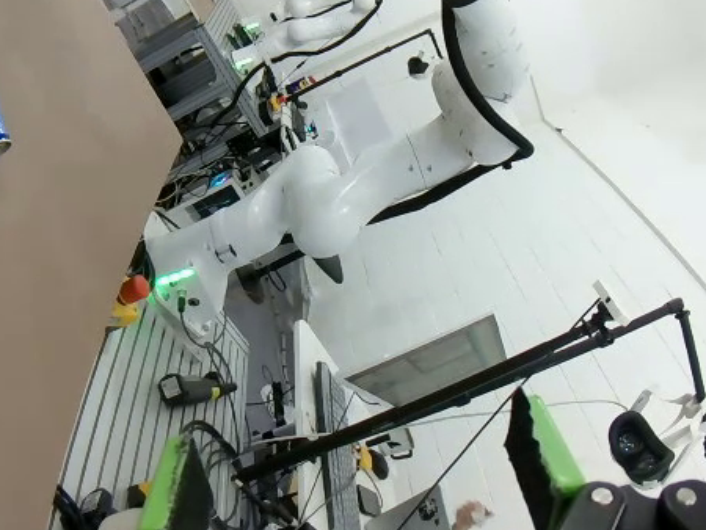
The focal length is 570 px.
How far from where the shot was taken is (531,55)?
4037mm

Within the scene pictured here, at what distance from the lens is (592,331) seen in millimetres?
707

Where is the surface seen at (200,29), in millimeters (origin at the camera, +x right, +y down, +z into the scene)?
(-647, -1013, 2236)

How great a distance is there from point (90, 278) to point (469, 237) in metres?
3.240

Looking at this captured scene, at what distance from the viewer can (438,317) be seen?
328.9cm

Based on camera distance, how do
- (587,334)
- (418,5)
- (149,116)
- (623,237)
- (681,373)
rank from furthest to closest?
1. (418,5)
2. (623,237)
3. (681,373)
4. (149,116)
5. (587,334)

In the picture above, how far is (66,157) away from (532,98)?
413.6cm

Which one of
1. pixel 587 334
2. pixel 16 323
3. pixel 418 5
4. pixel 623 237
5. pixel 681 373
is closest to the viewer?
pixel 16 323

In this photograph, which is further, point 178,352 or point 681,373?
point 681,373

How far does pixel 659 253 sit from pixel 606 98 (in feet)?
5.975

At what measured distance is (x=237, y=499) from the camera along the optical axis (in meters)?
0.986

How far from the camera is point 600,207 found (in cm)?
322.1

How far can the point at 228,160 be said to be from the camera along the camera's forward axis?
2898 mm

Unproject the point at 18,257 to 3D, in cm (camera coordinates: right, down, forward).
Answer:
(-34.2, -0.8, 51.4)

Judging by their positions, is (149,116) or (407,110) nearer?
(149,116)

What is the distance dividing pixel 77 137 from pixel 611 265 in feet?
9.141

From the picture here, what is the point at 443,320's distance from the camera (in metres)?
3.257

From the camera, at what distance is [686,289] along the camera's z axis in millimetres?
2476

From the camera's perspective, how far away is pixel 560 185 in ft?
11.670

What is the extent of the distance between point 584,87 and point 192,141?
307.4 centimetres

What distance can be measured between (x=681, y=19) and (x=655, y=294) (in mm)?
2593

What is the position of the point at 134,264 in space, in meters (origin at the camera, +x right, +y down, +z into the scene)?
(-0.392, -0.002, 0.972)

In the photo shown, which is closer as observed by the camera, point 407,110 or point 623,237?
point 623,237
